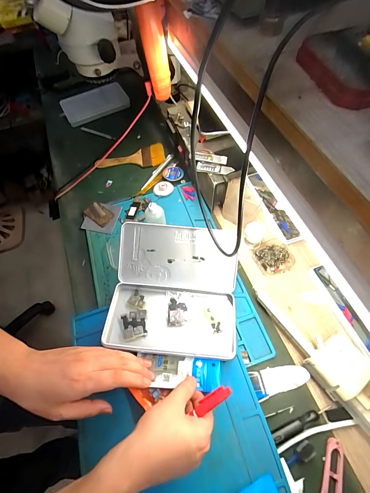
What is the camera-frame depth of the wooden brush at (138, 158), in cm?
59.8
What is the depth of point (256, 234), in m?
0.464
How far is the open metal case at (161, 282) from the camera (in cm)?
40.4
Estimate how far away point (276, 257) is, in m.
0.458
